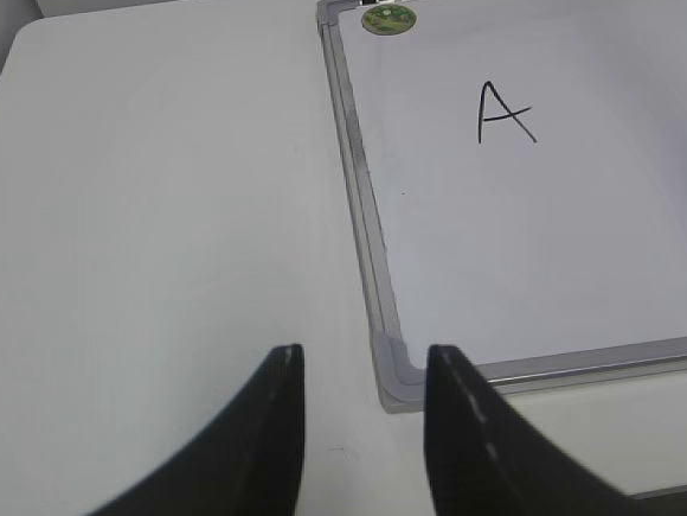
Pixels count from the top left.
the surface at <441, 280> camera depth: 40 cm.
range to the surface at <47, 439>: 36 cm.
depth at the surface at <55, 292>: 42 cm.
the surface at <55, 292> to the surface at <4, 203> dist: 11 cm.
the surface at <4, 203> camera distance: 47 cm.
the surface at <162, 337> observed depth: 39 cm.
the surface at <326, 464> camera depth: 34 cm.
the surface at <199, 477> distance to camera: 7 cm.
